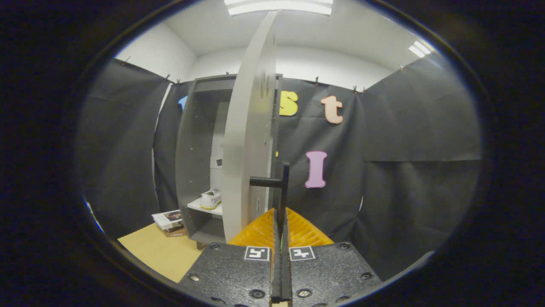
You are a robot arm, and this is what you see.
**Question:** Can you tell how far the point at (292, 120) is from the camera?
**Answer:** About 99.3 cm from the camera.

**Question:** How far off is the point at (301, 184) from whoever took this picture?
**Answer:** 100.5 cm from the camera.

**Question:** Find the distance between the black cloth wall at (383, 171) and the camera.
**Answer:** Roughly 72.3 cm from the viewpoint.

